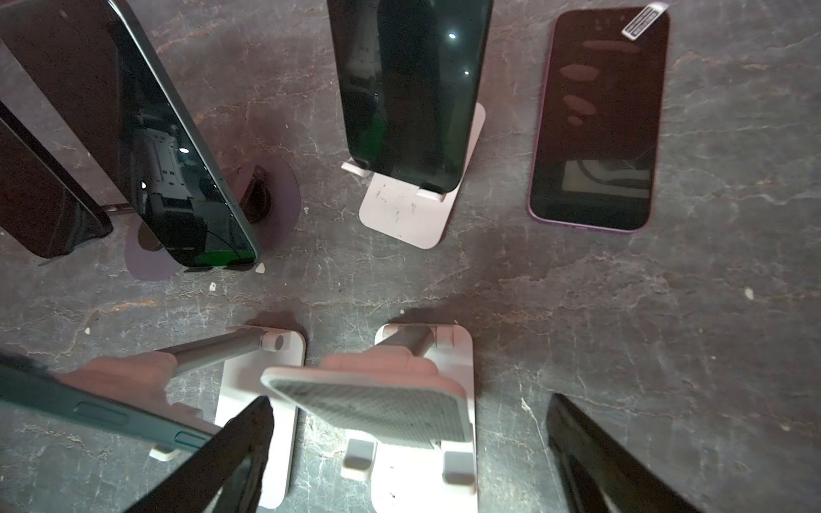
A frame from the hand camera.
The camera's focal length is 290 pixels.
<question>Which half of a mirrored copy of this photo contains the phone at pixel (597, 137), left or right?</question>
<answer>left</answer>
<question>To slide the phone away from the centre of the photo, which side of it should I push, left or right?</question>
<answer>left</answer>
